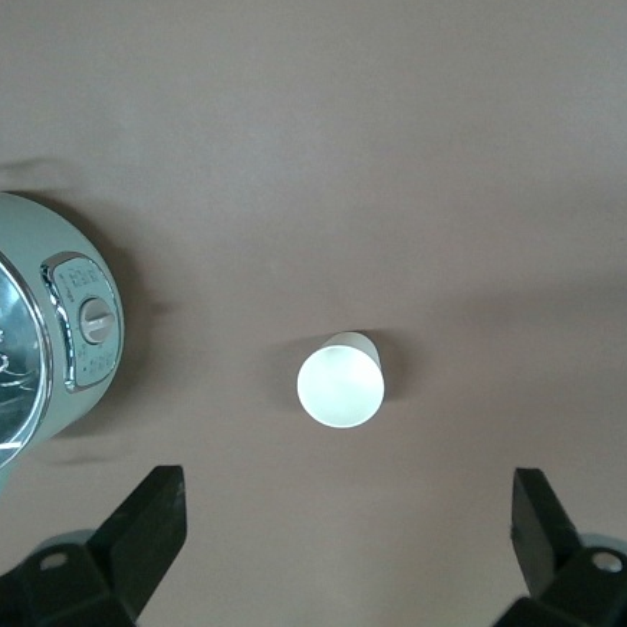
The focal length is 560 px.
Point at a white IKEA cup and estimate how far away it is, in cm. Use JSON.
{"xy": [340, 381], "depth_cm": 47.9}
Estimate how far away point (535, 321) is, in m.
0.557
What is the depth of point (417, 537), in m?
0.609
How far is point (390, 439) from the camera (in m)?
0.589
